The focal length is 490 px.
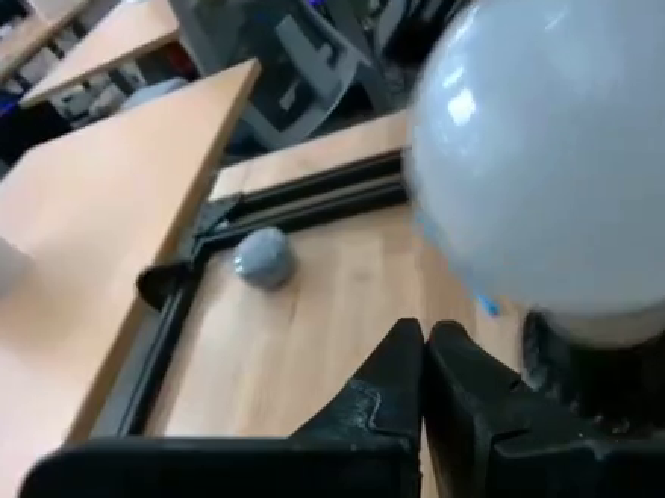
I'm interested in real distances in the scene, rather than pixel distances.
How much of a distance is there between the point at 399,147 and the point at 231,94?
57.8 cm

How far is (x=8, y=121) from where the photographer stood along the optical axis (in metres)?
2.732

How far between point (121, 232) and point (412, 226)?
530 mm

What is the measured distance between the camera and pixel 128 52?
5.861ft

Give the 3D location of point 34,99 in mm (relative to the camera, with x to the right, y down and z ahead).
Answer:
(-1127, -569, 1974)

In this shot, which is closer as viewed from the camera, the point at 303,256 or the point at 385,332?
the point at 385,332

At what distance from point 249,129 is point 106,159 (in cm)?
39.1

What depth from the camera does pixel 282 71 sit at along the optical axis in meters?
1.416

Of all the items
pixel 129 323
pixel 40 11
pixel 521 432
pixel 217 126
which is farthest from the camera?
pixel 40 11

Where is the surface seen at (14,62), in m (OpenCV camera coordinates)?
(-1.480, -0.871, 2.440)

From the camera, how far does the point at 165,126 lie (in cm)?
106.5

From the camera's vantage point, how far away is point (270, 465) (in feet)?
0.113

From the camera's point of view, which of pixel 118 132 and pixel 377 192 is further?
pixel 118 132

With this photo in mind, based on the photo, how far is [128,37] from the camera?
1.937 metres

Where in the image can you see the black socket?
[635,370]

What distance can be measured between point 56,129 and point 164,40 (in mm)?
1552

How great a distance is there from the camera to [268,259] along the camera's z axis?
0.506 meters

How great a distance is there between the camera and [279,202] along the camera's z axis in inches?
24.04
